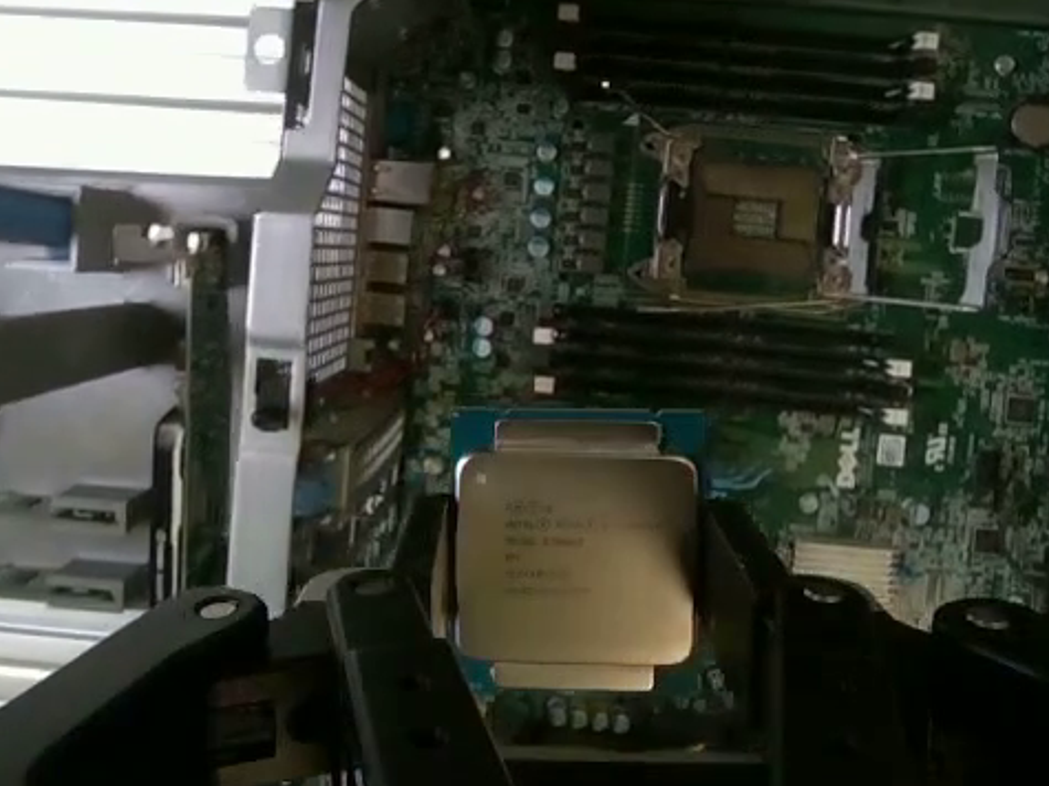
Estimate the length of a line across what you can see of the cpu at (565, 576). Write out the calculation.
True size ≈ 4.2 cm
Endpoints: (563, 690), (568, 420)
Size in the image = √((568 - 563)² + (690 - 420)²) = 270 px
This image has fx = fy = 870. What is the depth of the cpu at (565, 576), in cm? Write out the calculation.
Distance = focal length × true size / size in the image = 870 × 4.2 / 270 = 13.5 cm
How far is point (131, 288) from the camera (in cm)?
40.6
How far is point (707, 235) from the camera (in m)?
0.38
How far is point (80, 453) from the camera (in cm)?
40.8
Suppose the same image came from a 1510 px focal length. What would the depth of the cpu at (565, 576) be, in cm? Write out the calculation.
Distance = focal length × true size / size in the image = 1510 × 4.2 / 270 = 23.5 cm
